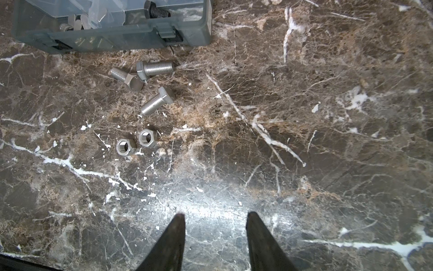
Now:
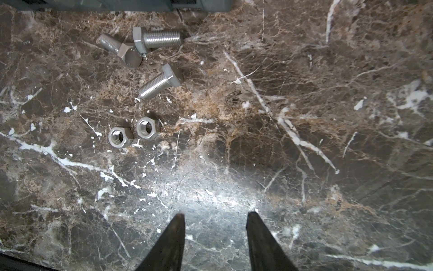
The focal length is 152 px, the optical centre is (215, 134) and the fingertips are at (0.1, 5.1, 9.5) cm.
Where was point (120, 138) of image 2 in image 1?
[126, 147]
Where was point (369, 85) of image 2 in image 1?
[321, 92]
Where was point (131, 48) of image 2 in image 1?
[134, 76]
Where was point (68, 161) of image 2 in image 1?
[82, 171]
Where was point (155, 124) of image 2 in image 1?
[153, 134]
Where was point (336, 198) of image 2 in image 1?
[306, 187]
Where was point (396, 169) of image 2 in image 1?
[352, 159]
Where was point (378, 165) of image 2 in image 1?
[337, 157]
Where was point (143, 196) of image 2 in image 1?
[144, 197]
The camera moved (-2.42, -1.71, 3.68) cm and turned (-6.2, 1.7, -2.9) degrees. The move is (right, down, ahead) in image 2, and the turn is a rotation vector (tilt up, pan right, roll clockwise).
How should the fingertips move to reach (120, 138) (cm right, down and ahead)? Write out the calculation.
Same point in image 1: (126, 147)
Lens distortion: small, but non-square pixels can throw off triangulation
Depth ≈ 19.5 cm
Right of the camera = (x − centre x) × depth / focal length = (120 − 215) × 19.5 / 152 = -12.2 cm
Down from the camera = (y − centre y) × depth / focal length = (138 − 134) × 19.5 / 152 = 0.5 cm
Offset = (right, down, depth) − fingertips = (-12.2, 0.5, 19.5) − (0.1, 5.1, 9.5) = (-12.3, -4.6, 10.0) cm
Between the fingers? no
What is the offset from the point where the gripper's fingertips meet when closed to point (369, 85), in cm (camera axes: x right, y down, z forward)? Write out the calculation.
Same point in image 1: (321, 92)
Lens distortion: small
With the camera's turn undone = (321, 92) rotated by (6.2, -1.7, 2.9) degrees = (320, 80)
Parallax in x = 320 − 369 = -49 px
Pixels from centre = 320 − 215 = 105 px
Depth = (focal length × move right − pixels from centre × move ahead) / parallax = (152 × (-2.42) − 105 × 3.68) / (-49) = (-367.84 − 386.4) / (-49) = -754.24 / (-49) = 15.4 cm
Right of the camera ≈ 15.6 cm
Down from the camera ≈ -4.6 cm
Offset = (right, down, depth) − fingertips = (15.6, -4.6, 15.4) − (0.1, 5.1, 9.5) = (15.5, -9.7, 5.9) cm
Between the fingers? no
